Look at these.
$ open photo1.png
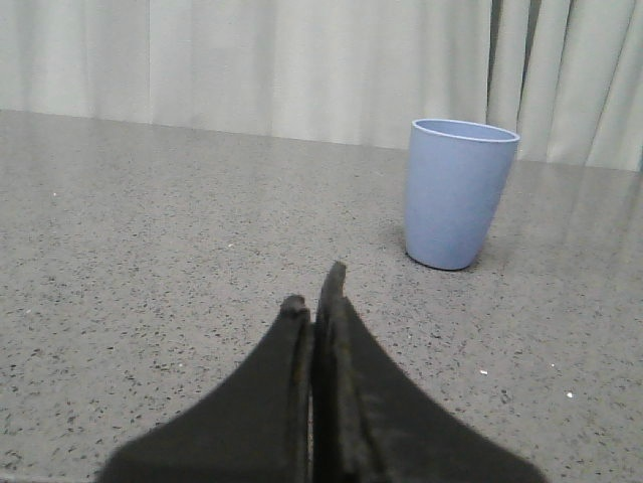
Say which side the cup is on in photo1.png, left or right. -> right
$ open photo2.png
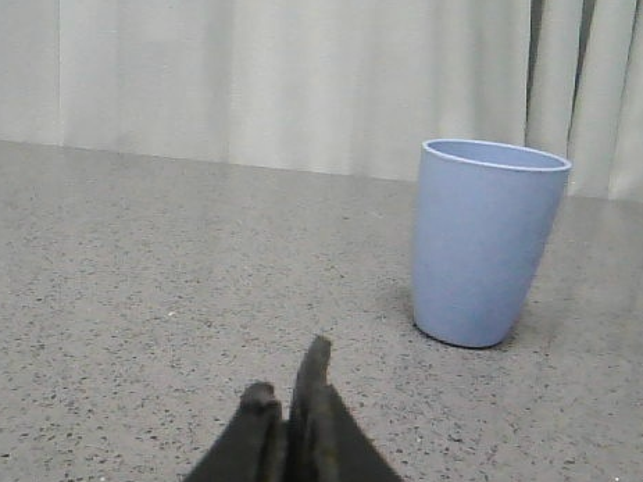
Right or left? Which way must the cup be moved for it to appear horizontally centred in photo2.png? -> left
